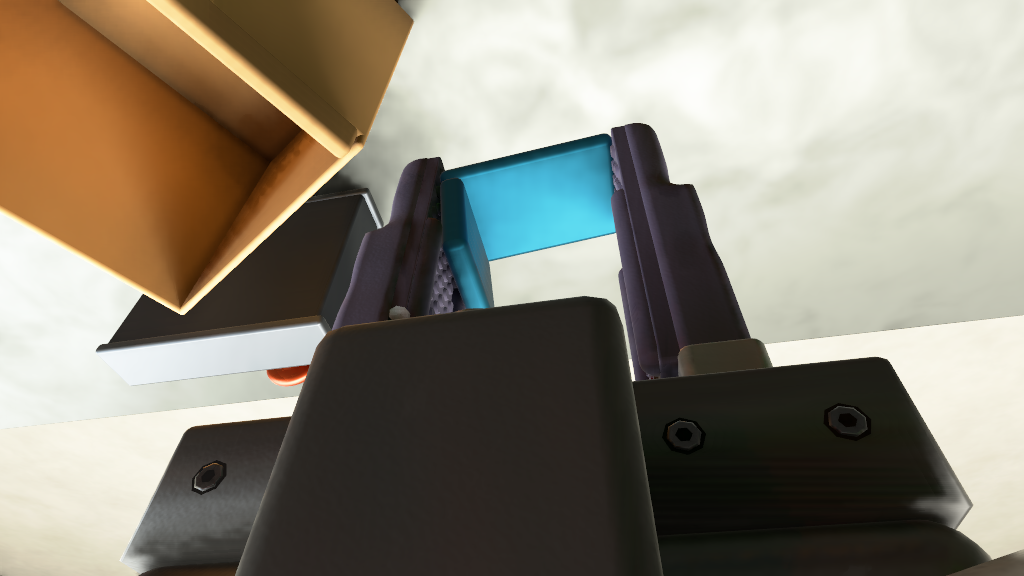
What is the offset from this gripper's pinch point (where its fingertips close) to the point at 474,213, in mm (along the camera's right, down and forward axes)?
(-15, 8, -3)

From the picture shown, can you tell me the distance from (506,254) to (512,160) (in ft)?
0.10

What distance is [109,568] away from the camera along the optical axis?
9.299ft

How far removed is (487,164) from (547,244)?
0.102 ft

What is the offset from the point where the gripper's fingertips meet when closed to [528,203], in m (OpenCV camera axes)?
(-0.001, 0.005, -0.004)

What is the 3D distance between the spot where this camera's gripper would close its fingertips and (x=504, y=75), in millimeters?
159

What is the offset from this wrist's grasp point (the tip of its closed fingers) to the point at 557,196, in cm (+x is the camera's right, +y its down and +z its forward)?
(0.6, 0.3, -0.4)

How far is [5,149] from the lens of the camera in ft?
0.71

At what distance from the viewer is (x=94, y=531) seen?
8.379 ft

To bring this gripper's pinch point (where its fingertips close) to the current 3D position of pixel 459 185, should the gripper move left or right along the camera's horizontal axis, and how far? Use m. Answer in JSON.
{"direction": "left", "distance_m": 0.018}

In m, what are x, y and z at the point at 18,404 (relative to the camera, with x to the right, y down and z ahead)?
(-0.421, 0.099, 0.495)

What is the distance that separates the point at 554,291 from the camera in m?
0.39

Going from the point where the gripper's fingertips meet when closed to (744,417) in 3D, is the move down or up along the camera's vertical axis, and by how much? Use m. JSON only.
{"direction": "down", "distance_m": 0.042}

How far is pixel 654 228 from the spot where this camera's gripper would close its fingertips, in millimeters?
53

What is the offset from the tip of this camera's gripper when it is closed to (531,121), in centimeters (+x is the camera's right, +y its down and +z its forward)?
(0.5, -6.2, 15.3)

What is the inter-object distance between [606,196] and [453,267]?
48 mm

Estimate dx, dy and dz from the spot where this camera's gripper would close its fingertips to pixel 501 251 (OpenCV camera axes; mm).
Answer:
(-9, 17, 7)

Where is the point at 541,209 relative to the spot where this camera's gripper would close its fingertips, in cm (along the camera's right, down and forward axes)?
(0.2, 0.6, -0.2)

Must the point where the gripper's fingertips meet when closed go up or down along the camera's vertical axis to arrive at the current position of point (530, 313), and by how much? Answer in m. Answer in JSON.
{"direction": "down", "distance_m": 0.030}

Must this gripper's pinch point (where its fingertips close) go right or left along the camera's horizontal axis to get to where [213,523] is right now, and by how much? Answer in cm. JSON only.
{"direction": "left", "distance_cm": 4.2}
